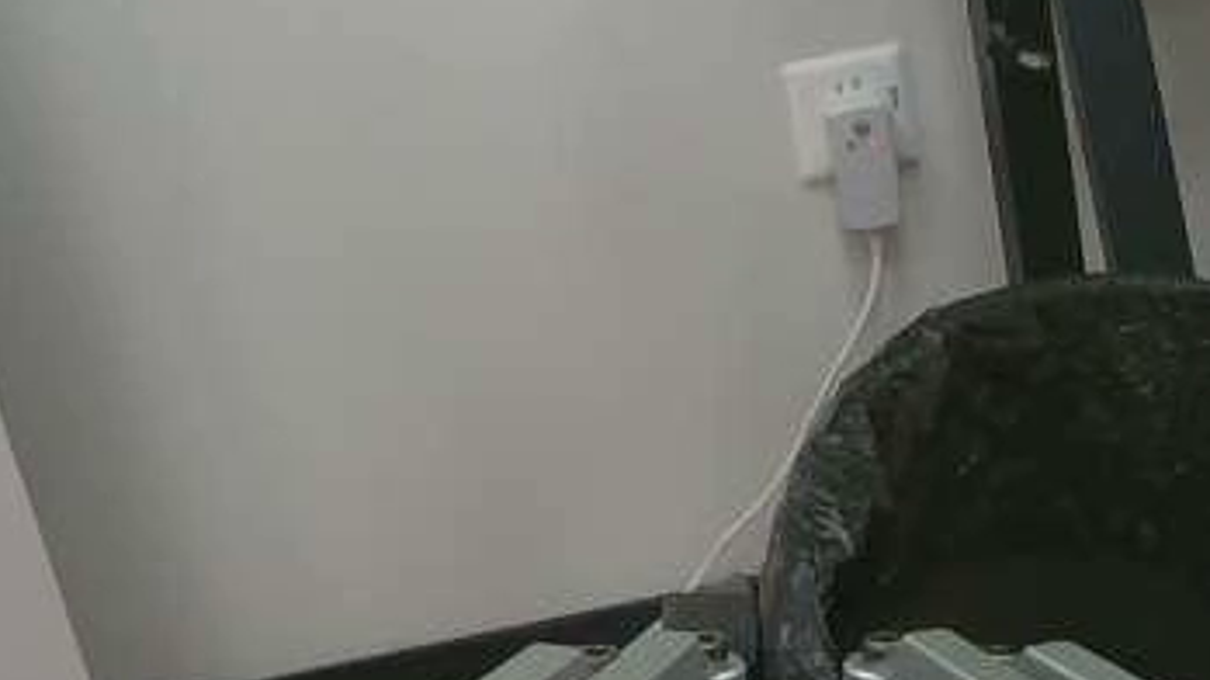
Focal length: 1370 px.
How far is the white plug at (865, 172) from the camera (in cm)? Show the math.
True size ≈ 9.1 cm
Opposite edges: (856, 99), (872, 229)
Size in pixels = √((872 - 856)² + (229 - 99)²) = 131 px
Distance = focal length · true size / size in pixels = 1370 · 9.1 / 131 = 95.2 cm
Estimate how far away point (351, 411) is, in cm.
99.6
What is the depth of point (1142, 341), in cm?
27.4
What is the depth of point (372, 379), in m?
0.992
